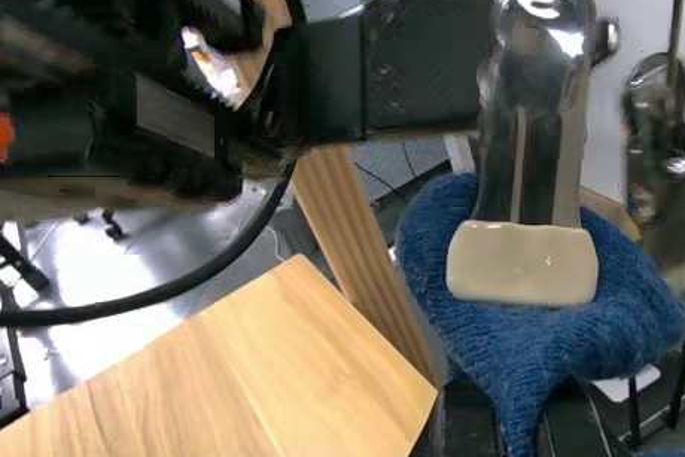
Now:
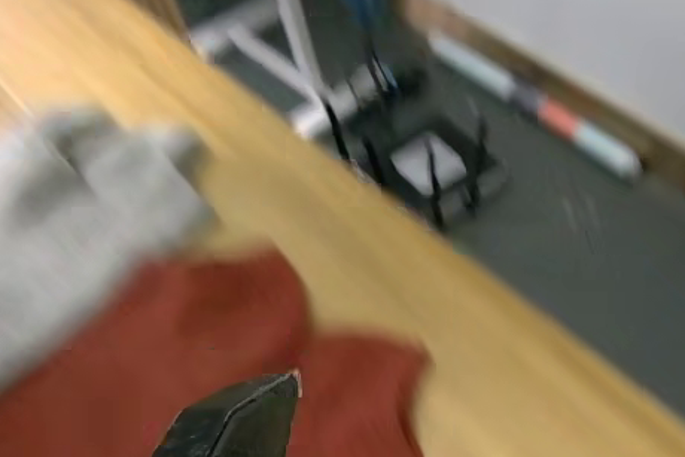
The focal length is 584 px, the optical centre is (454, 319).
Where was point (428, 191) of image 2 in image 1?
[621, 399]
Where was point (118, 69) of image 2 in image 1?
[371, 413]
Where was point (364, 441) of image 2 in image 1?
out of view
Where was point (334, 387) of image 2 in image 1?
out of view
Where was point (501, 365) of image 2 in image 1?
out of view
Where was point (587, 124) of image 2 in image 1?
out of view
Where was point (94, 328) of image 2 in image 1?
out of view
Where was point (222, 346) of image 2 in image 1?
out of view
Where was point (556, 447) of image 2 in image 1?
out of view
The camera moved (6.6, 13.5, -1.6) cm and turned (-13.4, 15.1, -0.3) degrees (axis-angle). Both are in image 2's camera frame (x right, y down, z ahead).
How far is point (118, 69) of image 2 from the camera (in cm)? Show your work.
Match in image 1: (371, 413)
Lens distortion: small
Without the rotation = (371, 413) rotated by (13.4, -15.1, 0.3) degrees = (205, 276)
Disparity in y = 276 - 69 = 207 px
Pixels from centre = 276 - 319 = -43 px
Depth = (focal length * move down - pixels from centre * move ahead) / disparity = (584 * 13.5 - (-43) * (-1.6)) / 207 = (7884 - 68.8) / 207 = 7815.2 / 207 = 37.8 cm
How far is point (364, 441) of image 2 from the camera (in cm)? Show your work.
Match in image 1: out of view, so can't triangulate
Depth: about 21.7 cm
